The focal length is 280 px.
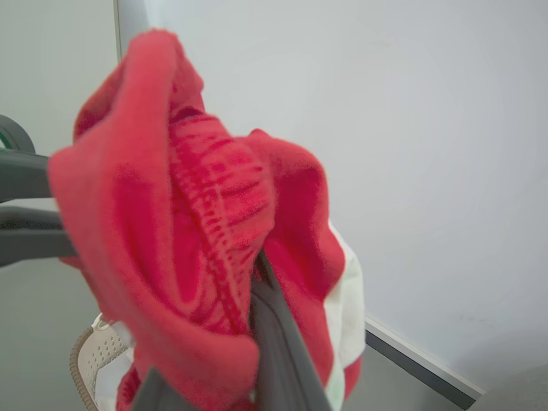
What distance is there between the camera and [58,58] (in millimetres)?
629

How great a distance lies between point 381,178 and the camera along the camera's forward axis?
563mm

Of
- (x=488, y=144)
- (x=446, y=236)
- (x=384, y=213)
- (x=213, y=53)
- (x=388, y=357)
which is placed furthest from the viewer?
(x=213, y=53)

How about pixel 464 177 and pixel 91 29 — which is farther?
pixel 91 29

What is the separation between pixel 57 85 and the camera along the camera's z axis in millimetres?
639

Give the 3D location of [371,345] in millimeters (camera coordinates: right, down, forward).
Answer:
(235, 338, 676)

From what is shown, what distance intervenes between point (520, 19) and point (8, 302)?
113.2 cm

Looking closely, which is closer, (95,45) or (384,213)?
(384,213)

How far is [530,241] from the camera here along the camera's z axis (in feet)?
1.477

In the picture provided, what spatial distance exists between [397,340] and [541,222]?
0.354 metres

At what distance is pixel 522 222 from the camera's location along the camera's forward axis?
451 millimetres

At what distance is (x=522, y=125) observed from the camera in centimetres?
42.4

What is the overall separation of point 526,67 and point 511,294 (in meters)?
0.343

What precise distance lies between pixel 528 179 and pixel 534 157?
3.2cm

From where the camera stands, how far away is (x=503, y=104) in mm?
430

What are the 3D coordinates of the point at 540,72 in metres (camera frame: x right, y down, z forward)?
(0.347, -0.173, 0.398)

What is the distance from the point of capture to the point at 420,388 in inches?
23.66

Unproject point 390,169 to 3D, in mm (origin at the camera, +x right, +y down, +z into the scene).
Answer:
(212, -65, 549)

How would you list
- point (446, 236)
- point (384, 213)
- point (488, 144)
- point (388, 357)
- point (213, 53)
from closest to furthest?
point (488, 144), point (446, 236), point (384, 213), point (388, 357), point (213, 53)

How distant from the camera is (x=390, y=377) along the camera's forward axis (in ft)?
2.018

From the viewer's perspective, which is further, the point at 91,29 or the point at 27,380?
the point at 91,29

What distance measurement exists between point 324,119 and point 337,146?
62mm

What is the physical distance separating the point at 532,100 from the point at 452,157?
11.7 centimetres
